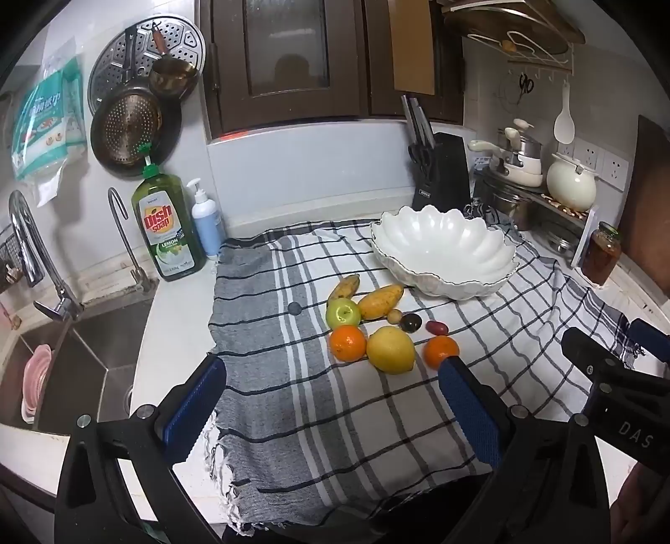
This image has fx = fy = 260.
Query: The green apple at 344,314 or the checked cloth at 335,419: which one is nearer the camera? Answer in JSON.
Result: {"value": "checked cloth"}
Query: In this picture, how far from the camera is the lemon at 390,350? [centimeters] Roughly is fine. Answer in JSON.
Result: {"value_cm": 28}
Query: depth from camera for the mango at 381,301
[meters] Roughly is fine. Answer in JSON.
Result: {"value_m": 0.36}
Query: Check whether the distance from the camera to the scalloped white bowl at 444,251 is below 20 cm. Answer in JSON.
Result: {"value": false}
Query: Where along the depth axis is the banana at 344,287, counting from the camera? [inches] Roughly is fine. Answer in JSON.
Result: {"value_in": 16}
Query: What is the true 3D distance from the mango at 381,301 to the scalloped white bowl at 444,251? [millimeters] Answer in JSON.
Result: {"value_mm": 247}
